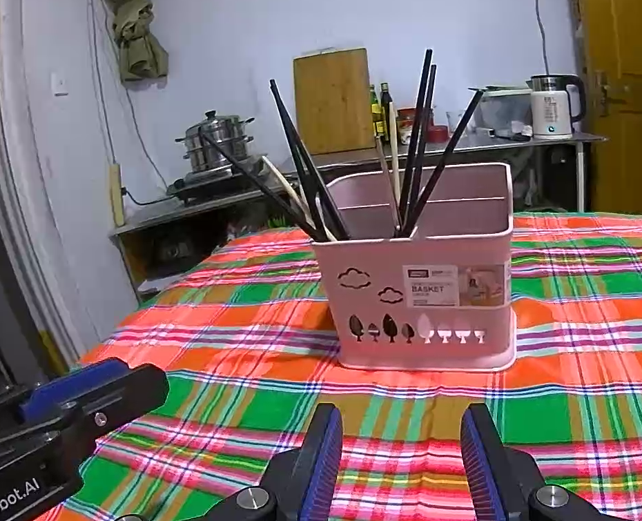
[INFO] depth of the spot at x=348, y=493: 0.222 m.
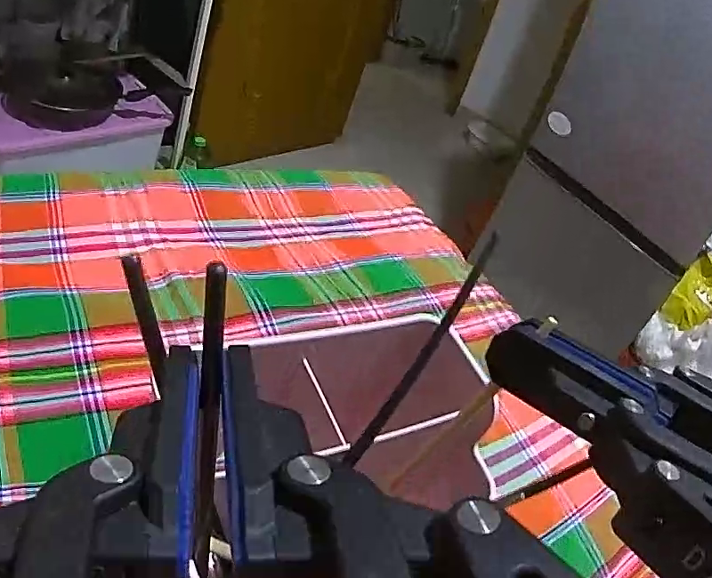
[INFO] depth of the spot at x=475, y=72: 2.988 m.
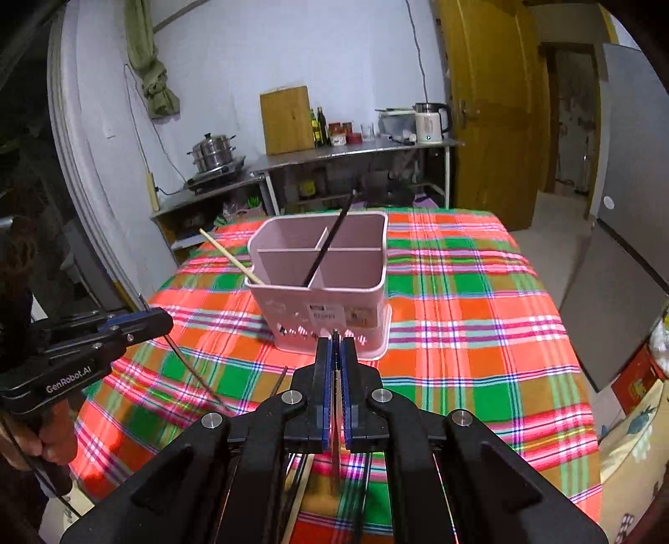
[INFO] depth of the spot at x=383, y=99: 1.368 m.
